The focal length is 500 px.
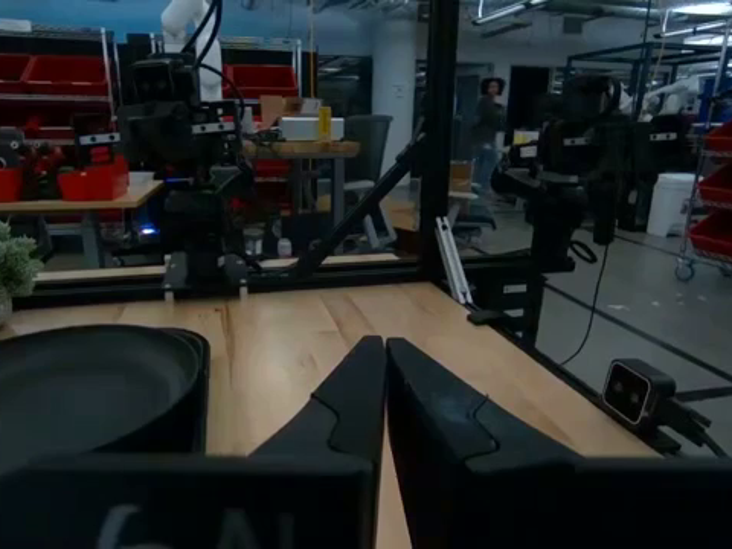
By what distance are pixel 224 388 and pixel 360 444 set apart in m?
0.457

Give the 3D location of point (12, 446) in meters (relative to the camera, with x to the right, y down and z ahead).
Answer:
(-0.284, 0.138, 0.380)

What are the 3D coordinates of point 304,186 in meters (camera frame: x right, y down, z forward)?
(-0.378, -0.531, 2.990)

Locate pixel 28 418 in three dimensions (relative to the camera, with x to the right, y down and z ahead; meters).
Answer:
(-0.297, 0.126, 0.417)

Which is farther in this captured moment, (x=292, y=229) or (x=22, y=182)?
(x=292, y=229)

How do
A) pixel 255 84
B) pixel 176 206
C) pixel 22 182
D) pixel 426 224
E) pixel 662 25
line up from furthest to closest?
pixel 662 25 > pixel 255 84 > pixel 22 182 > pixel 426 224 > pixel 176 206

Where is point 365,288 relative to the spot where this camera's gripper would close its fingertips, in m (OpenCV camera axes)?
(-0.008, 0.003, 0.680)

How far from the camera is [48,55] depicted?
4.148 meters

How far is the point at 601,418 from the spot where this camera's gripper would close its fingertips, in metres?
0.422

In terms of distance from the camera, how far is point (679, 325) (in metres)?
2.936

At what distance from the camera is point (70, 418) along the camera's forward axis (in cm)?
41.9

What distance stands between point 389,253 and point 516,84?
15.688ft

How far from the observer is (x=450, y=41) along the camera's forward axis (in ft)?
2.389

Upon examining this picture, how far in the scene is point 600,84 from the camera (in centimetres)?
72.5

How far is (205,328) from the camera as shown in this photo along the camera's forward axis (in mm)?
620

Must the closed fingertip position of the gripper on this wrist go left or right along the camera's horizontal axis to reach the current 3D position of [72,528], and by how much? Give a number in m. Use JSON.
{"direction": "left", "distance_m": 0.026}

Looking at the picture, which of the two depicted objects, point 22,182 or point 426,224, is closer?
point 426,224

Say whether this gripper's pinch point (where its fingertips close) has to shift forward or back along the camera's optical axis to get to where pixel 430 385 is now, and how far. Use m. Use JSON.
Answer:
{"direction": "back", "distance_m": 0.029}

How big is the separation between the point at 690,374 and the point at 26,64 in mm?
5241

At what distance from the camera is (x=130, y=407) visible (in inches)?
17.27

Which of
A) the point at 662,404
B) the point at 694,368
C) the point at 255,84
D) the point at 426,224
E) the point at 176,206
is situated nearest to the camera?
the point at 662,404

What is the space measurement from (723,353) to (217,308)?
2.838m

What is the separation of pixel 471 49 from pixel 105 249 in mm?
3921

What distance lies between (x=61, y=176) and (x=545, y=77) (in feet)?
15.187

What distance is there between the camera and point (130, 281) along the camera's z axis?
0.755 m

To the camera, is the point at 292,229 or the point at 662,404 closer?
the point at 662,404

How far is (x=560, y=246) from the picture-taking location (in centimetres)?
86.1
